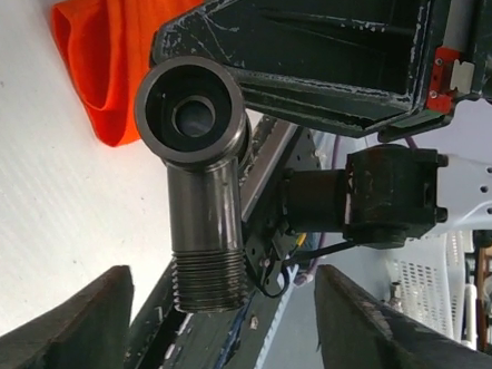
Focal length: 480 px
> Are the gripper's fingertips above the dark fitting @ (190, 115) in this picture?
No.
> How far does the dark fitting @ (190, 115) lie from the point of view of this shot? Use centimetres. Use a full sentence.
Looking through the camera, the dark fitting is about 11.8 centimeters away.
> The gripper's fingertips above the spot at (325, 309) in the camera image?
Yes.
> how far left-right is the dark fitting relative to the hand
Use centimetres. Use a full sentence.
The arm's lateral step to align the jaws with the dark fitting is 0.7 centimeters left.
